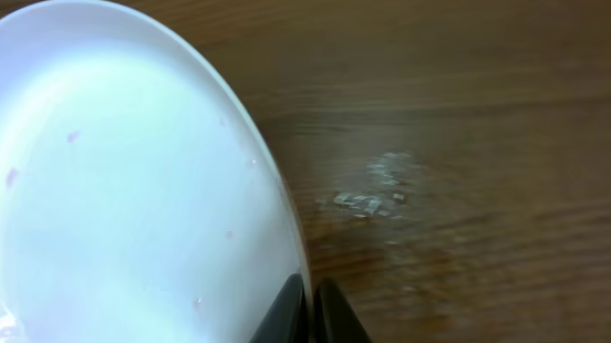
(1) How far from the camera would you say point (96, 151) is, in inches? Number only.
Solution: 5.3
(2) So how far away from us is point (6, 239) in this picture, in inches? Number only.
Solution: 5.8
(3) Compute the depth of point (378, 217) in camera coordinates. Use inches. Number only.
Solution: 11.6
